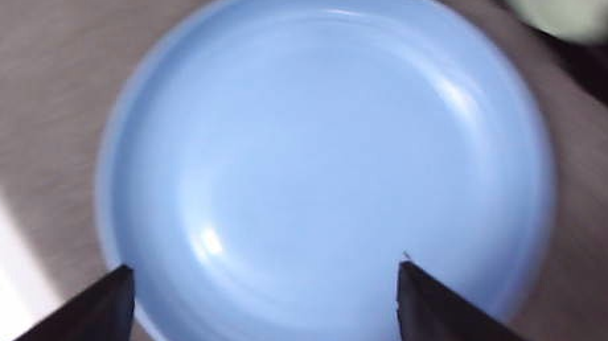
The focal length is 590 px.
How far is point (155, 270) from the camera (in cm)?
27.8
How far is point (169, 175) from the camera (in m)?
0.290
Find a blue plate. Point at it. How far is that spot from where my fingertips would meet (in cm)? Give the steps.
Where the fingertips would meet: pixel (269, 284), depth ~ 12.3 cm
Blue plate: pixel (325, 128), depth ~ 29.2 cm
Forward = object depth - fingertip depth = 29.2 - 12.3 = 16.9 cm
Right of the fingertips ~ 2.9 cm
Down from the fingertips ~ -3.6 cm
Distance = sqrt(forward**2 + right**2 + down**2) = sqrt(16.9**2 + 2.9**2 + (-3.6)**2) = 17.5 cm
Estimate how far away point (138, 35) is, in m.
0.319
